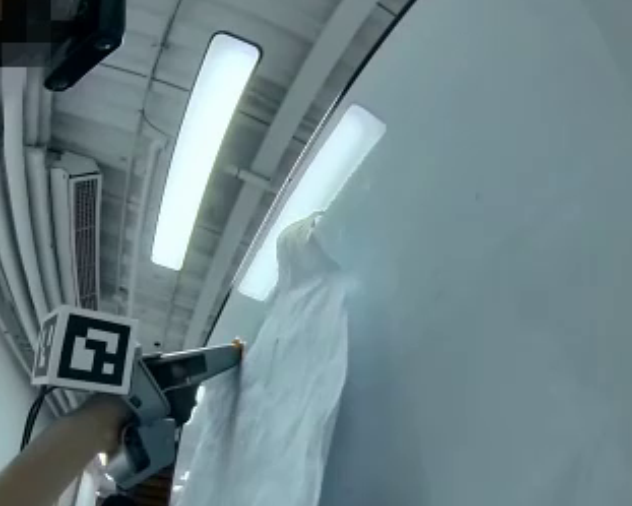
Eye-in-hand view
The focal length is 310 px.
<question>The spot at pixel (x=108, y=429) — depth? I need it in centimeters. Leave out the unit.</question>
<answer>20.6</answer>
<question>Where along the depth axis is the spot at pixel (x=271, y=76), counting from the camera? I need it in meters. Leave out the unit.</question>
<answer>1.468</answer>
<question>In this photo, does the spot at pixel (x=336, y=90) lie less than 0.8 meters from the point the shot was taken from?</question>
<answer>nope</answer>
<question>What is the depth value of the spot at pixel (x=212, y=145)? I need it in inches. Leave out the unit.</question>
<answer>52.6</answer>
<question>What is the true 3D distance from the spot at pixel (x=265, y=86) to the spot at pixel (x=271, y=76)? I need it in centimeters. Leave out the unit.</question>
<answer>5.6</answer>
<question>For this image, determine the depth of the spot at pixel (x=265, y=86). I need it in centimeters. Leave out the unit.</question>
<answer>149.3</answer>
